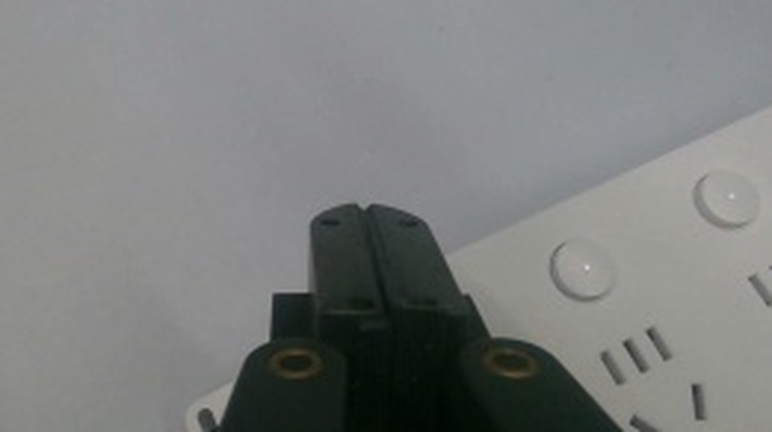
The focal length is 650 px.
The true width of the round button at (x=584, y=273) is 0.014 metres.
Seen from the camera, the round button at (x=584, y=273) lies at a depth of 0.149 metres.
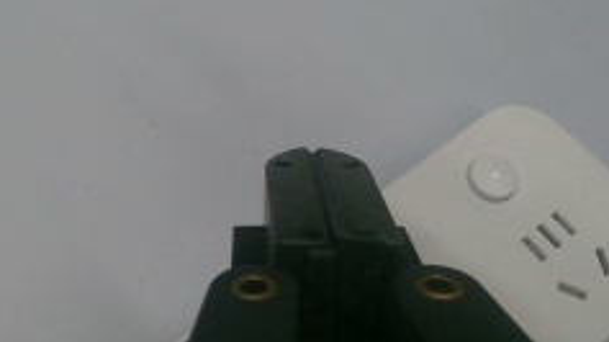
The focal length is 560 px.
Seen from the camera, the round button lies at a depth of 0.164 metres.
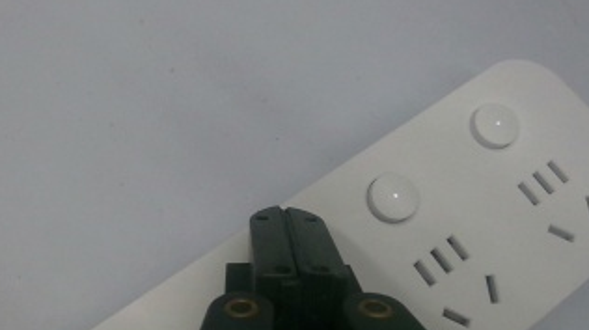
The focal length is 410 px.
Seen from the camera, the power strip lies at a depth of 0.117 metres.
